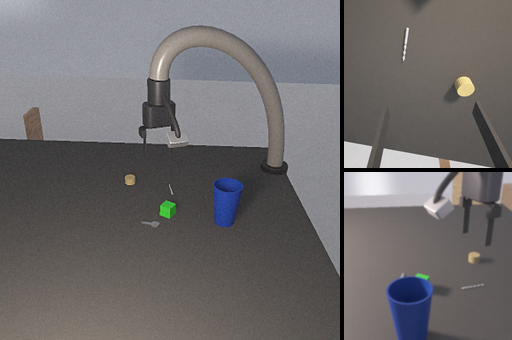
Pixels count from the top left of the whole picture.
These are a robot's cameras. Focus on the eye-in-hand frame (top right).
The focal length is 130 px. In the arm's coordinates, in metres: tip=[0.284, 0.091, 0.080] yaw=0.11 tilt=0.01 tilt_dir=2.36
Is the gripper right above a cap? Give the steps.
Cap: pixel (464, 86)
Where the gripper would land: (425, 55)
Error right in the picture ≈ 0.069 m
Error up in the picture ≈ -0.054 m
Picture right, in the arm's axes = (cos(yaw), sin(yaw)) = (cos(0.11), sin(0.11)) = (0.994, 0.110)
Picture up, in the arm's axes = (-sin(yaw), cos(yaw)) = (-0.110, 0.994)
Move = error right × picture right + error up × picture up = 0.069 × (0.994, 0.110) + (-0.054) × (-0.110, 0.994) = (0.075, -0.046) m
Goal = tip + move = (0.284, 0.091) + (0.075, -0.046) = (0.359, 0.045) m
Distance to move = √(0.075² + (-0.046)²) = 0.088 m
Lined up (within 0.02 m)? 0.088 ≥ 0.02, so no
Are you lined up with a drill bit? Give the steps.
Drill bit: pixel (405, 42)
Where the gripper would land: (425, 55)
Error right in the picture ≈ -0.031 m
Error up in the picture ≈ 0.026 m
Picture right, in the arm's axes = (cos(yaw), sin(yaw)) = (cos(0.11), sin(0.11)) = (0.994, 0.110)
Picture up, in the arm's axes = (-sin(yaw), cos(yaw)) = (-0.110, 0.994)
Move = error right × picture right + error up × picture up = -0.031 × (0.994, 0.110) + 0.026 × (-0.110, 0.994) = (-0.034, 0.022) m
Goal = tip + move = (0.284, 0.091) + (-0.034, 0.022) = (0.250, 0.113) m
Distance to move = √((-0.034)² + 0.022²) = 0.040 m
Lined up (within 0.02 m)? 0.040 ≥ 0.02, so no
